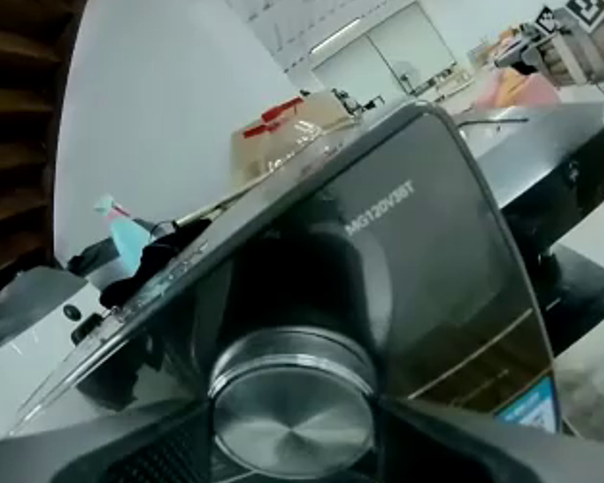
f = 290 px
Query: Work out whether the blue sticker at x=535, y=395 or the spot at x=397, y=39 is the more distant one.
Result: spot at x=397, y=39
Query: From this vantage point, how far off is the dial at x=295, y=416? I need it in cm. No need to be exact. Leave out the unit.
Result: 9
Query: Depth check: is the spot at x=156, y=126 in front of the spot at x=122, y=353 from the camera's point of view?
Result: No.
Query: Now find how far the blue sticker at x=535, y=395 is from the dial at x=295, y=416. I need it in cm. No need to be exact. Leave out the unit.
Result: 12
